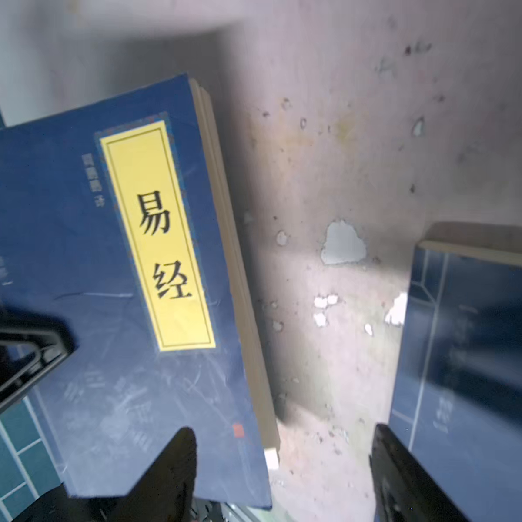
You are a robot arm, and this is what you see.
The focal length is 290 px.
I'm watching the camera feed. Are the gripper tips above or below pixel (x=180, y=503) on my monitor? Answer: above
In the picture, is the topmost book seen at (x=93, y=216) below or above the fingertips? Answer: above
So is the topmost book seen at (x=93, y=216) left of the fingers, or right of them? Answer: left
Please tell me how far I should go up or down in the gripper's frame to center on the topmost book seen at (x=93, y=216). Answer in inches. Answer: 1.9 in up
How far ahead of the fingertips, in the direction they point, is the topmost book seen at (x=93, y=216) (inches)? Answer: 2.6 in
